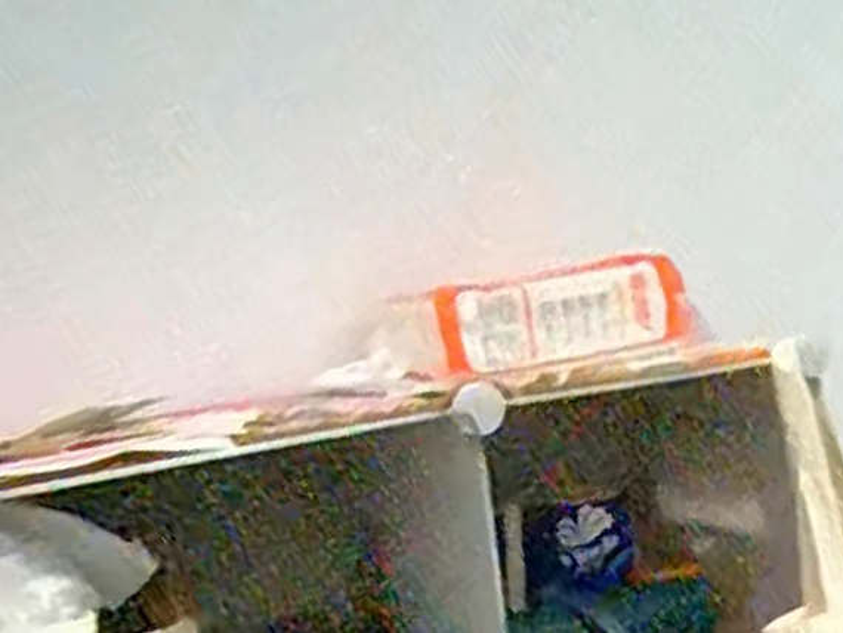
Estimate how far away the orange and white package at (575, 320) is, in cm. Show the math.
Edges: (438, 333), (685, 291)
True size: about 21.2 cm
Size in the image = sqrt((685 - 438)^2 + (333 - 291)^2) = 251 px
Focal length: about 1150 px
Distance = focal length * true size / size in the image = 1150 * 21.2 / 251 = 97.1 cm
